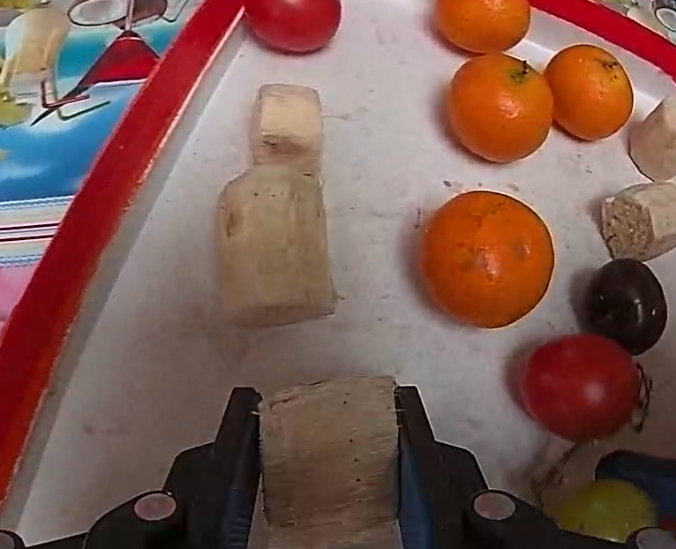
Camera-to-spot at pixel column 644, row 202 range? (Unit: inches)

5.9 inches

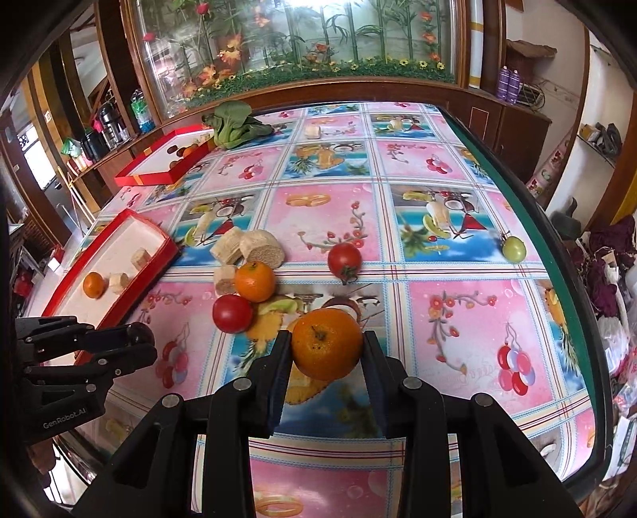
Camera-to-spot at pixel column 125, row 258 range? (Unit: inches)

10.5 inches

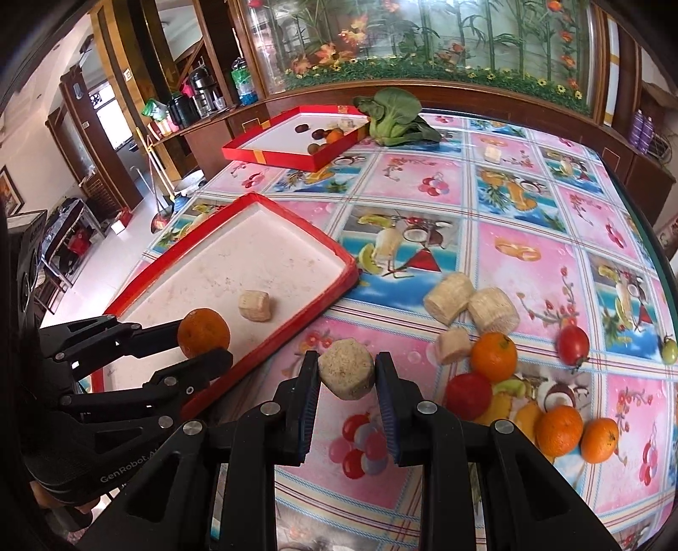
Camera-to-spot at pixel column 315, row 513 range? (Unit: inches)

4.8 inches

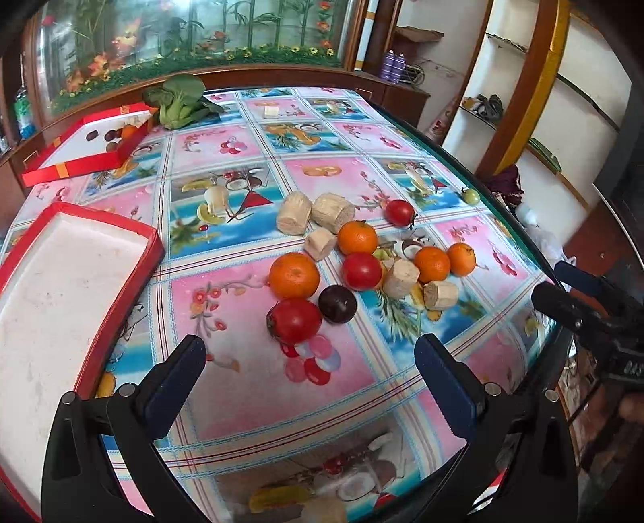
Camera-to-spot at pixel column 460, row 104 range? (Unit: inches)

36.8 inches

